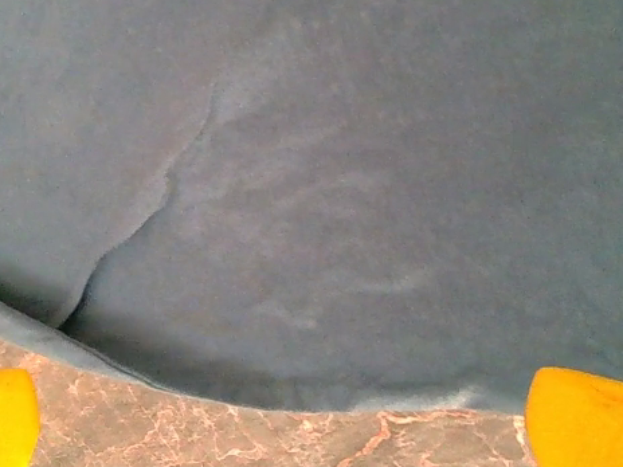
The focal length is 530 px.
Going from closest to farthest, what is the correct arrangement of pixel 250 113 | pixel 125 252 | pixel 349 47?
pixel 349 47 → pixel 250 113 → pixel 125 252

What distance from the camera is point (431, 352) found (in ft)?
0.62

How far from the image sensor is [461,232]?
0.17 m

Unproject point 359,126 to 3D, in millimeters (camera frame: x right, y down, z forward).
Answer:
(16, -37, 178)

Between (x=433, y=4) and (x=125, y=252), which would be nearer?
(x=433, y=4)

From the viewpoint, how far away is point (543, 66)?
0.15 metres

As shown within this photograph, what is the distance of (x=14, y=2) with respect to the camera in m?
0.22

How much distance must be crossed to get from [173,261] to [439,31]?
140 mm

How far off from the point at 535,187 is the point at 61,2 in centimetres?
20.2

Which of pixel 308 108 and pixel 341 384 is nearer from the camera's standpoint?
pixel 308 108

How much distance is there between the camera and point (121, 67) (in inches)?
8.26

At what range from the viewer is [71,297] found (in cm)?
25.7

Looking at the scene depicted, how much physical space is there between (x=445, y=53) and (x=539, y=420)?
4.34 inches

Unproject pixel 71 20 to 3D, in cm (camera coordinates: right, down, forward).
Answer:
(-10.3, -9.2, 21.3)

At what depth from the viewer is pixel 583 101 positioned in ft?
0.50

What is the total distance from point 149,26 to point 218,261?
99mm

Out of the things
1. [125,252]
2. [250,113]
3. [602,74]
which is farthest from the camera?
[125,252]

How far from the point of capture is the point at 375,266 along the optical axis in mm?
190

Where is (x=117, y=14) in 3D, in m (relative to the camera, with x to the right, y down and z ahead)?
(-0.079, -0.090, 0.203)

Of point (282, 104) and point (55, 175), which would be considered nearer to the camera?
point (282, 104)

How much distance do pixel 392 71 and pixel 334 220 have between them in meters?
0.06

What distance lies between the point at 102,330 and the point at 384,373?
141mm

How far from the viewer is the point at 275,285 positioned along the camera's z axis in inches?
8.21
